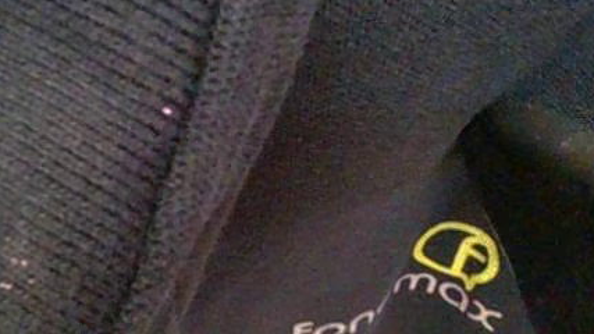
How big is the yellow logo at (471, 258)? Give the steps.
Physical size ≈ 1.7 cm
Opposite edges: (426, 232), (497, 273)
Size in pixels = √((497 - 426)² + (273 - 232)²) = 82 px
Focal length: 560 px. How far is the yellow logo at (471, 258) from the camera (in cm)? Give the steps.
Depth = focal length × physical size / size in pixels = 560 × 1.7 / 82 = 11.6 cm
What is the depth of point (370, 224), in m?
0.111
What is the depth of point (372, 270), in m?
0.121
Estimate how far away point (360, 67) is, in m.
0.081
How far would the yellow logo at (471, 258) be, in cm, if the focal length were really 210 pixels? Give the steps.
Depth = focal length × physical size / size in pixels = 210 × 1.7 / 82 = 4.4 cm
